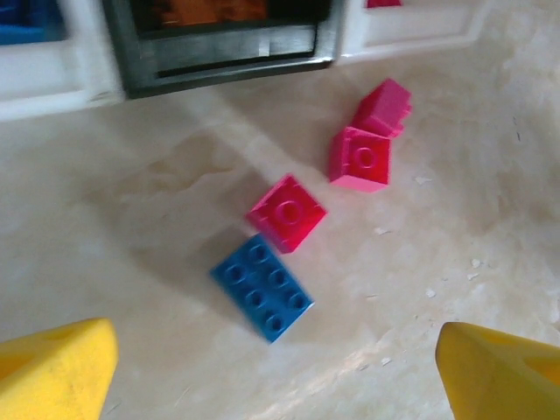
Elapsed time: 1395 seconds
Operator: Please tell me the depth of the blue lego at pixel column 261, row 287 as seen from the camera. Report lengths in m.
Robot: ~0.175 metres
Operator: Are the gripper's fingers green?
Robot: No, the gripper's fingers are yellow.
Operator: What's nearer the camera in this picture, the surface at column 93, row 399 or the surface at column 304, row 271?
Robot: the surface at column 93, row 399
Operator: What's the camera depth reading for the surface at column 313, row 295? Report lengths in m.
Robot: ~0.204 metres
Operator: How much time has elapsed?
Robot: 1395 seconds
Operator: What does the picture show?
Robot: Yellow gripper fingers are above a pale, marbled surface with pink and blue toy bricks on it, and there are white and black bins along the top edge.
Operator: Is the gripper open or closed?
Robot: The gripper is open, with its two fingers spread apart.
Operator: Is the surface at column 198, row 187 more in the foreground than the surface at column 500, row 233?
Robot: yes
